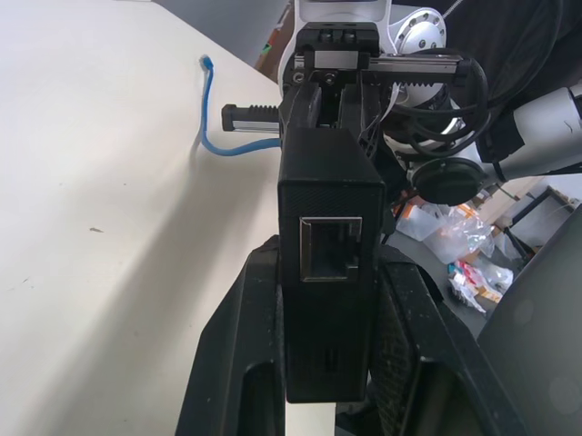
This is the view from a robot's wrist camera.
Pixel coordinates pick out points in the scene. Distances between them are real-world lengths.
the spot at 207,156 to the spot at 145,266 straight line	15 centimeters
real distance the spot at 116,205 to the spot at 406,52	23 centimeters
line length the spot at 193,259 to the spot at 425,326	20 centimeters
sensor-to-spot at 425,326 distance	6 centimeters
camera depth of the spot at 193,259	24 centimeters
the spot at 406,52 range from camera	26 centimeters
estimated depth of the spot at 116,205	23 centimeters
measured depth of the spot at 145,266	21 centimeters
